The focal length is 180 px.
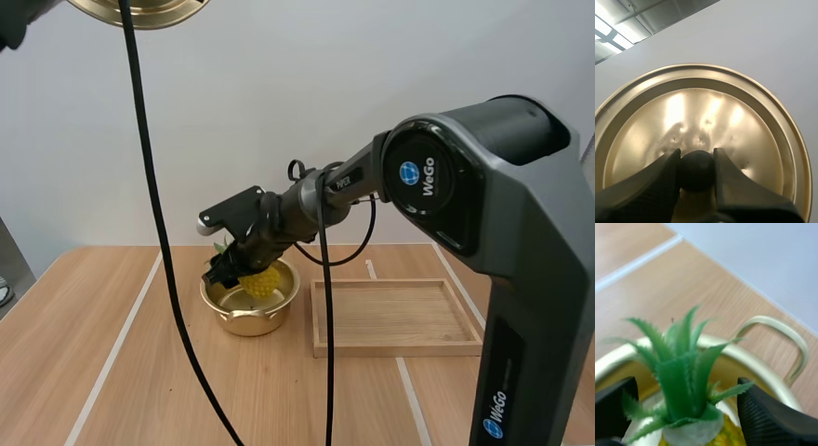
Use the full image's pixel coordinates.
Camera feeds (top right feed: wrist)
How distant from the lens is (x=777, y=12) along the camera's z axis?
1.310ft

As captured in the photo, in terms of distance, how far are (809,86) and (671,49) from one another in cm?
31.2

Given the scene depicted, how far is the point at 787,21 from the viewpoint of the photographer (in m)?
0.39

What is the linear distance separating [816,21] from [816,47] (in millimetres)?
66

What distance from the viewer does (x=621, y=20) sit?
8.351ft

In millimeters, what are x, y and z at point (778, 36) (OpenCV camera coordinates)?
(159, -166, 388)

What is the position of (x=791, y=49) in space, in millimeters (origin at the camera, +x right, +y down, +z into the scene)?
(184, -136, 379)

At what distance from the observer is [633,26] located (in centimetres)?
273.7

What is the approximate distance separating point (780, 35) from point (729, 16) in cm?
12.5

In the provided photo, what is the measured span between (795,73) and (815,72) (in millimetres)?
42

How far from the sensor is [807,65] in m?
0.37

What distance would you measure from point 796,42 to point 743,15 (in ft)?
0.45

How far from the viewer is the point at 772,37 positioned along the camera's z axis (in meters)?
0.39

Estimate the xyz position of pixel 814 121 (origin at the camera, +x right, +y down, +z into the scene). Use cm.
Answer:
(21.4, 2.0, 34.6)

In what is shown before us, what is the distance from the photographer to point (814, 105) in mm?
355

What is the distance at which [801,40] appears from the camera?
0.38 meters

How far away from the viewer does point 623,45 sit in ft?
8.66
